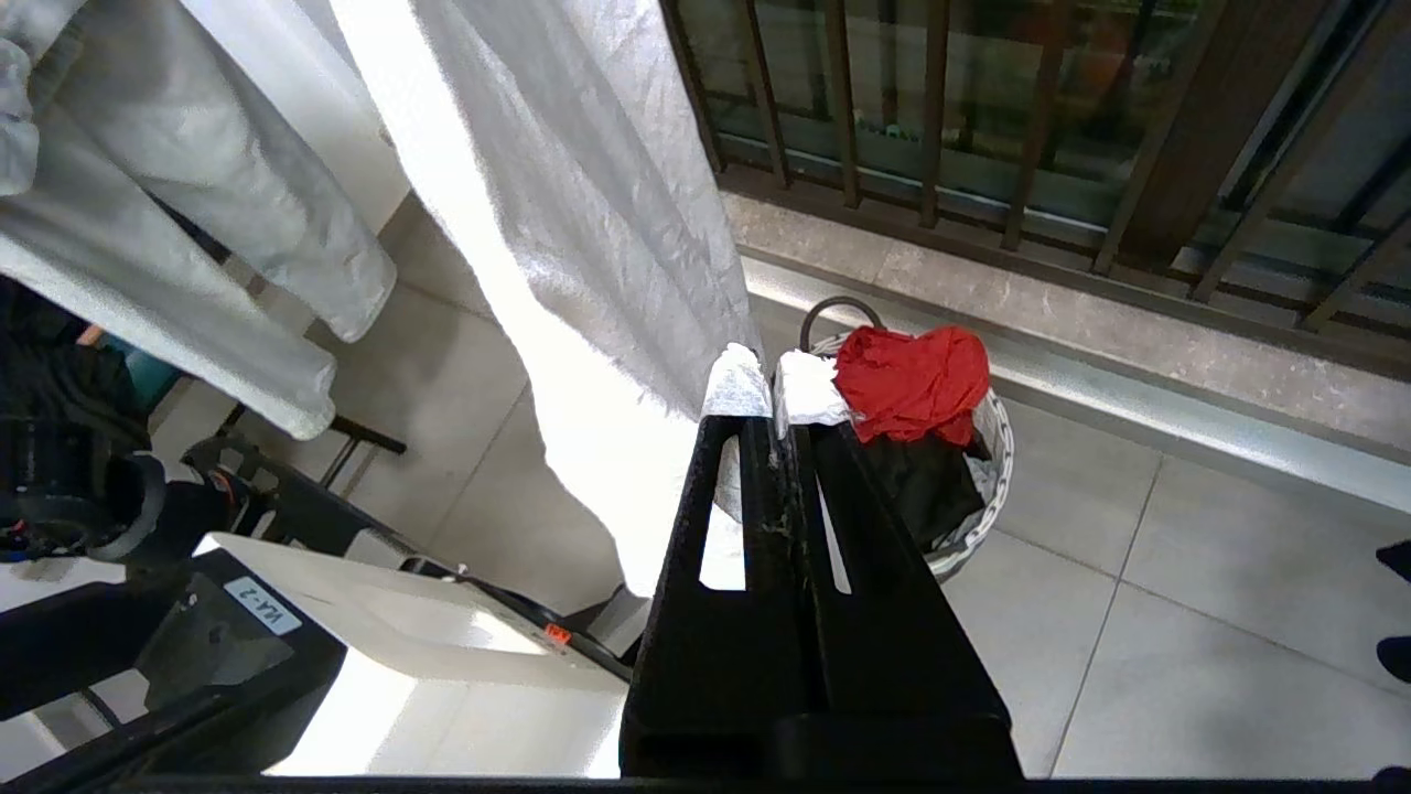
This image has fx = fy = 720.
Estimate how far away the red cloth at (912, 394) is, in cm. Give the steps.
Real size ≈ 13.7 cm
Edge pixels: (912, 338), (912, 440)
Apparent size = 440 − 338 = 102 px
Depth = focal length × real size ÷ apparent size = 720 × 13.7 ÷ 102 = 96.7 cm
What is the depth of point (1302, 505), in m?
1.019
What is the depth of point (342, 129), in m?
1.563
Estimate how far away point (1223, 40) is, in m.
0.666
